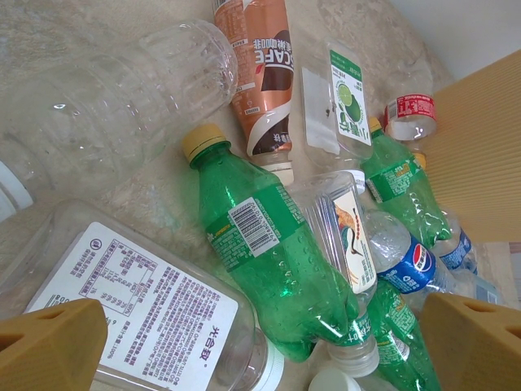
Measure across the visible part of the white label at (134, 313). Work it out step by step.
Actual size ~ 9.3 cm
Edges: (54, 268), (216, 360)
Apparent size = sqrt((216 - 54)**2 + (360 - 268)**2) = 186 px
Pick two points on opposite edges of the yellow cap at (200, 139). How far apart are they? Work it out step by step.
Actual size ~ 2.8 cm
Edges: (183, 150), (219, 129)
Apparent size = sqrt((219 - 183)**2 + (150 - 129)**2) = 42 px
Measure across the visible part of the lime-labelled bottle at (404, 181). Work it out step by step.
Actual size ~ 5.8 cm
Edges: (376, 199), (423, 170)
Apparent size = sqrt((423 - 376)**2 + (199 - 170)**2) = 55 px
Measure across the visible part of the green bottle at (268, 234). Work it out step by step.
Actual size ~ 5.6 cm
Edges: (224, 264), (300, 213)
Apparent size = sqrt((300 - 224)**2 + (264 - 213)**2) = 92 px
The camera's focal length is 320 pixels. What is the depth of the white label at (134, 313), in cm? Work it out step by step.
Distance = focal length * actual size / apparent size = 320 * 9.3 / 186 = 16.0 cm
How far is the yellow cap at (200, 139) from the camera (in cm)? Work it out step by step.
Distance = focal length * actual size / apparent size = 320 * 2.8 / 42 = 21.3 cm
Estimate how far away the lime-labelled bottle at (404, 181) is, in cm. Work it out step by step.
Distance = focal length * actual size / apparent size = 320 * 5.8 / 55 = 33.7 cm
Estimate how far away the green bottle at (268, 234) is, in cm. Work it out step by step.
Distance = focal length * actual size / apparent size = 320 * 5.6 / 92 = 19.5 cm
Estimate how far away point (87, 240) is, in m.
0.143
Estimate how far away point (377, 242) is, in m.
0.296
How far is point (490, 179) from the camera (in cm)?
36.1
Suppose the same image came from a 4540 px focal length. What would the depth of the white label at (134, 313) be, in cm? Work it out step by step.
Distance = focal length * actual size / apparent size = 4540 * 9.3 / 186 = 227.0 cm
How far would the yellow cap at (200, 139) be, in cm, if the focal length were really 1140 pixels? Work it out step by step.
Distance = focal length * actual size / apparent size = 1140 * 2.8 / 42 = 76.0 cm
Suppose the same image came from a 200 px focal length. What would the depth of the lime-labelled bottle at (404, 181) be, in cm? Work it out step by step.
Distance = focal length * actual size / apparent size = 200 * 5.8 / 55 = 21.1 cm
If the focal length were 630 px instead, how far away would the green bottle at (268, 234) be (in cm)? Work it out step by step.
Distance = focal length * actual size / apparent size = 630 * 5.6 / 92 = 38.3 cm
